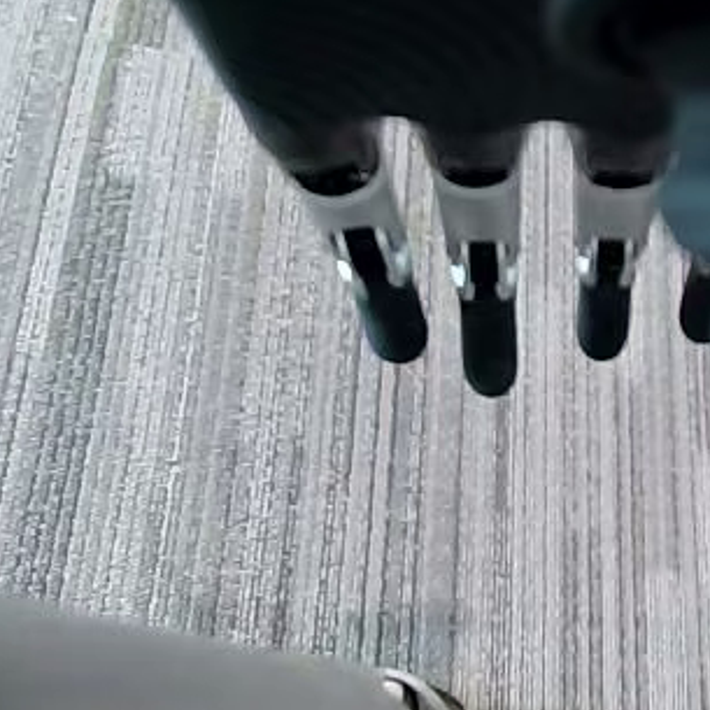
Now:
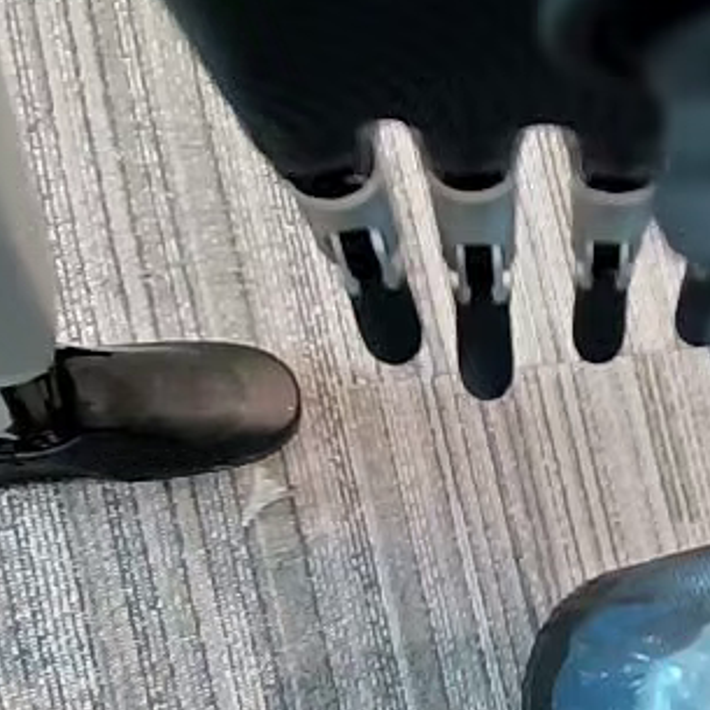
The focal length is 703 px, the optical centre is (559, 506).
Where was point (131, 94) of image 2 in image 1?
[406, 472]
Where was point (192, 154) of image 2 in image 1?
[438, 522]
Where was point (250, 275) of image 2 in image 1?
[458, 626]
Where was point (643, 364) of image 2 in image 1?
out of view
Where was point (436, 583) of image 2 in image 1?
out of view
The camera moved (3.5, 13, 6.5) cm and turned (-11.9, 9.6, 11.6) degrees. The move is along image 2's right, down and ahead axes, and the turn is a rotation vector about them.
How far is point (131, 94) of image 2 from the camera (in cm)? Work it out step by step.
Same point in image 1: (406, 472)
Lens distortion: small
Without the rotation = (406, 472) rotated by (11.9, -9.6, -11.6) degrees = (251, 364)
Disparity in y = 364 - 94 = 270 px
Pixels from centre = 364 - 506 = -142 px
Depth = (focal length * move down - pixels from centre * move ahead) / disparity = (703 * 13 - (-142) * 6.5) / 270 = (9139 - (-923)) / 270 = 10062 / 270 = 37.3 cm
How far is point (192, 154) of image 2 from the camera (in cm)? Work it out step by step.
Same point in image 1: (438, 522)
Lens distortion: small
Without the rotation = (438, 522) rotated by (11.9, -9.6, -11.6) degrees = (301, 411)
Disparity in y = 411 - 154 = 257 px
Pixels from centre = 411 - 506 = -95 px
Depth = (focal length * move down - pixels from centre * move ahead) / disparity = (703 * 13 - (-95) * 6.5) / 257 = (9139 - (-617.5)) / 257 = 9756.5 / 257 = 38.0 cm
